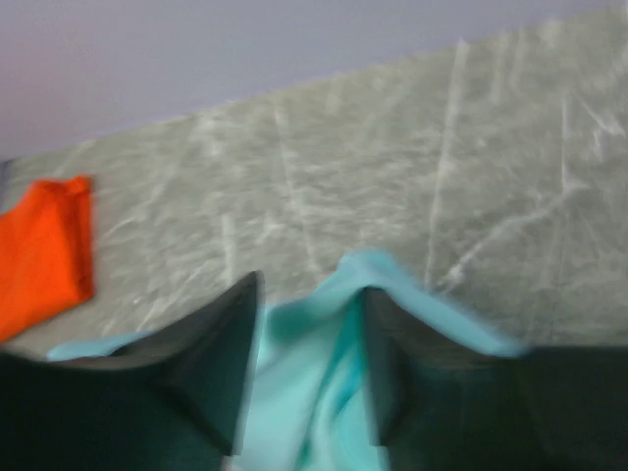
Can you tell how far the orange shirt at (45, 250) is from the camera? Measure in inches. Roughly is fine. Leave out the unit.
22
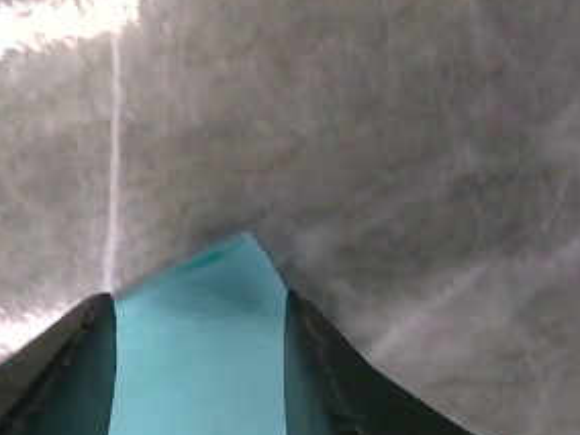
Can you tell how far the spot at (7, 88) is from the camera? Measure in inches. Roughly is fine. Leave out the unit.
6
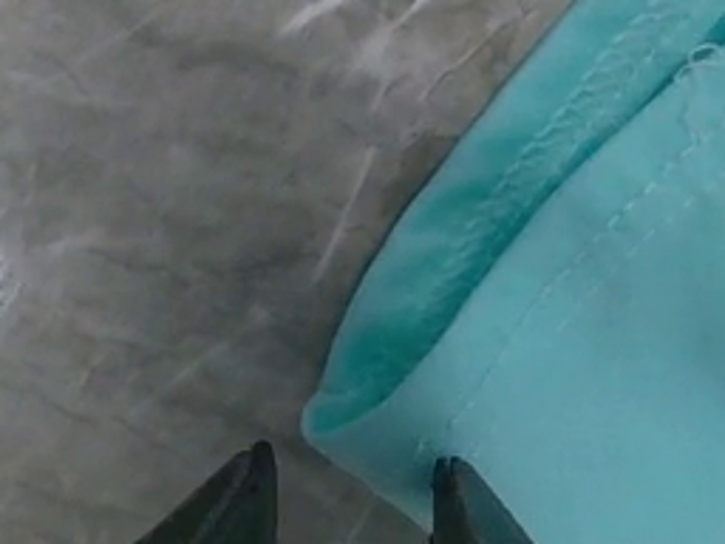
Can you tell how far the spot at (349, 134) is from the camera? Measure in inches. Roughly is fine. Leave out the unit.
6
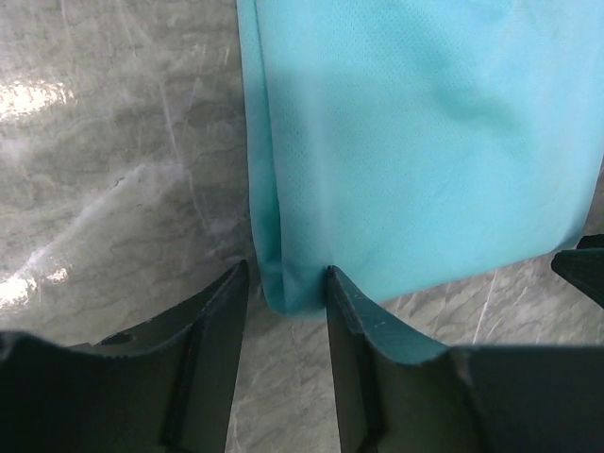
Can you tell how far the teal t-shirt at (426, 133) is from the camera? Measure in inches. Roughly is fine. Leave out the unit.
7
